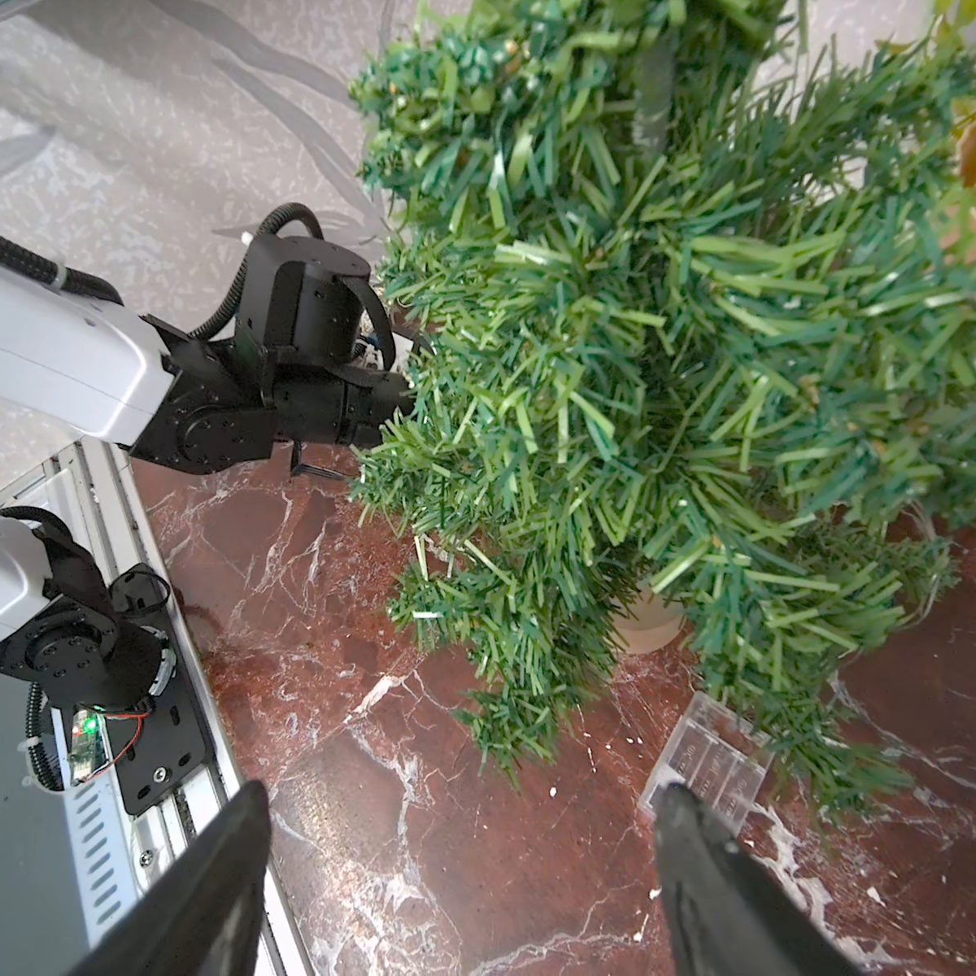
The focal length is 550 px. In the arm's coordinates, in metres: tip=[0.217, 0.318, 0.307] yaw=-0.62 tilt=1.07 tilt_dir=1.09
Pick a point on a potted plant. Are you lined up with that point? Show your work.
Potted plant: at (712, 377)
Spot straight below the gripper: (575, 862)
Error right in the picture ≈ 0.063 m
Error up in the picture ≈ 0.092 m
Picture right, in the arm's axes = (cos(yaw), sin(yaw)) = (cos(-0.62), sin(-0.62)) = (0.814, -0.581)
Picture up, in the arm's axes = (-sin(yaw), cos(yaw)) = (0.581, 0.814)
Move = error right × picture right + error up × picture up = 0.063 × (0.814, -0.581) + 0.092 × (0.581, 0.814) = (0.105, 0.038) m
New position = tip + move = (0.217, 0.318) + (0.105, 0.038) = (0.322, 0.356) m
Distance to move = √(0.105² + 0.038²) = 0.112 m
Lined up (within 0.02 m)? 0.112 ≥ 0.02, so no
